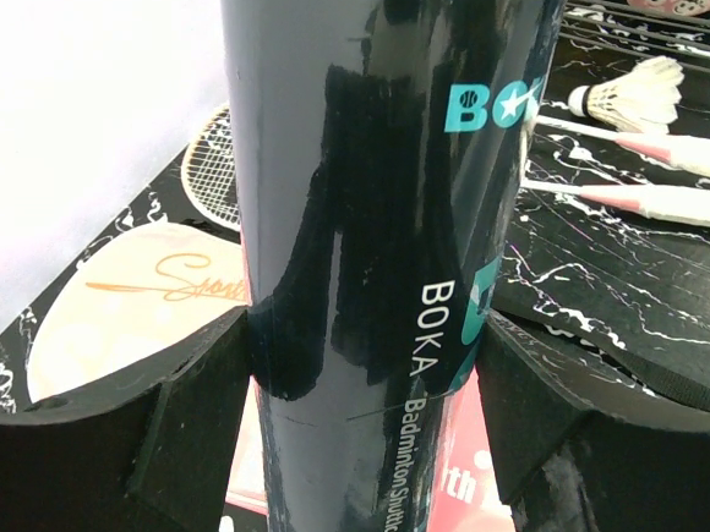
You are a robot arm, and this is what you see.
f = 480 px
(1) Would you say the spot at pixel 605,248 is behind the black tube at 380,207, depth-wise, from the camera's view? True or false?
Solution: True
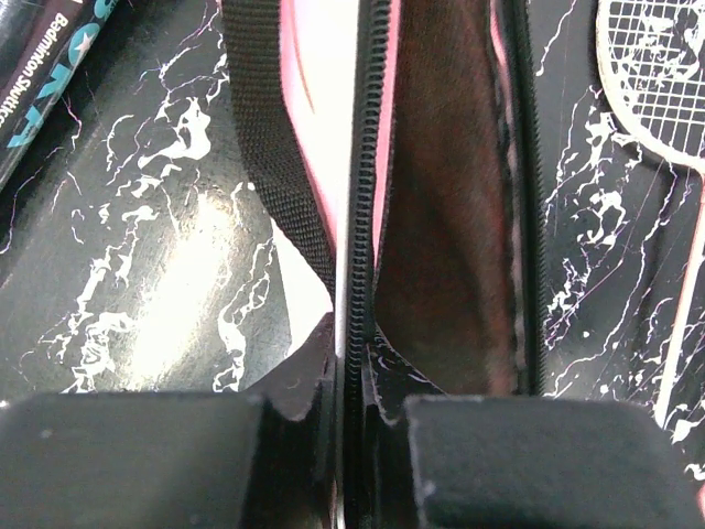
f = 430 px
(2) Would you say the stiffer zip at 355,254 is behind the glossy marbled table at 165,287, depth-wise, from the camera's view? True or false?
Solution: False
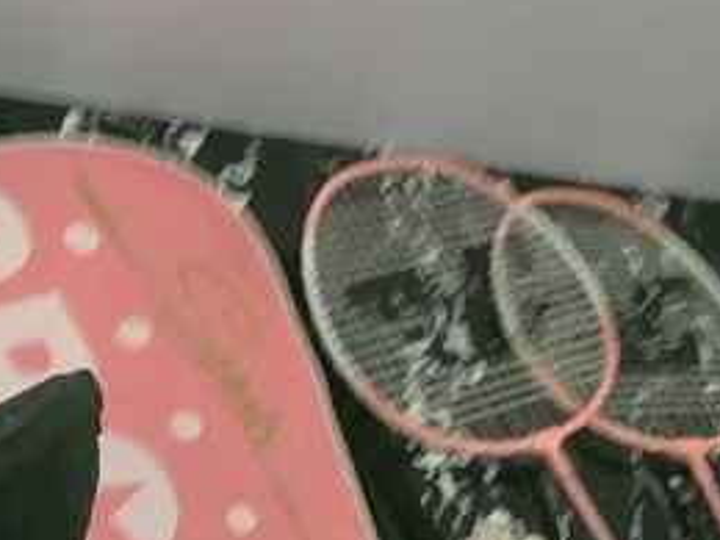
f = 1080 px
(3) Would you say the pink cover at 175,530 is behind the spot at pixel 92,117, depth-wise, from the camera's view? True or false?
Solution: False
